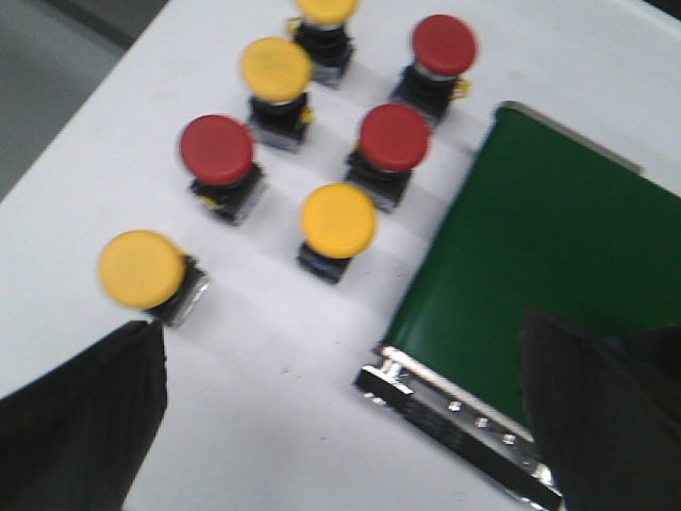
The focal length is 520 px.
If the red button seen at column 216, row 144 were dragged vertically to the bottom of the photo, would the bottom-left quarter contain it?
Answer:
yes
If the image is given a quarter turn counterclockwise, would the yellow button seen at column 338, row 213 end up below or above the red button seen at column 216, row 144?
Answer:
above
